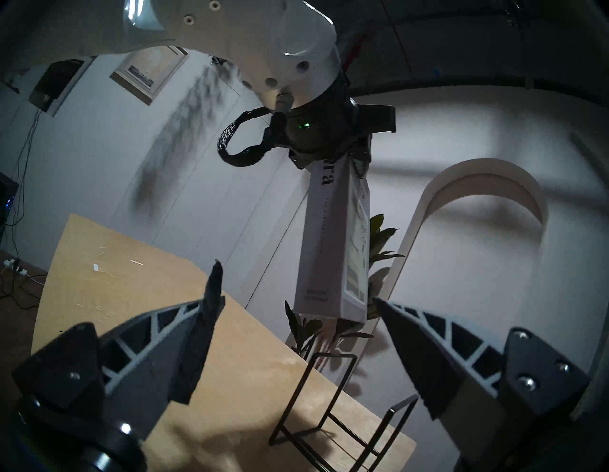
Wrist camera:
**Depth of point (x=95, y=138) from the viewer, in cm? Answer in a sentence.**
Its depth is about 155 centimetres.

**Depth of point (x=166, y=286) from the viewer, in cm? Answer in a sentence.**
Its depth is about 65 centimetres.

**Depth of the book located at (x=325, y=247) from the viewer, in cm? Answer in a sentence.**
Its depth is about 24 centimetres.

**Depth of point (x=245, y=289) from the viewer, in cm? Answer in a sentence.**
Its depth is about 233 centimetres.

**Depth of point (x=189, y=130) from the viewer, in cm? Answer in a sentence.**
Its depth is about 203 centimetres.

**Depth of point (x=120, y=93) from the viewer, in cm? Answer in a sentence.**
Its depth is about 159 centimetres.

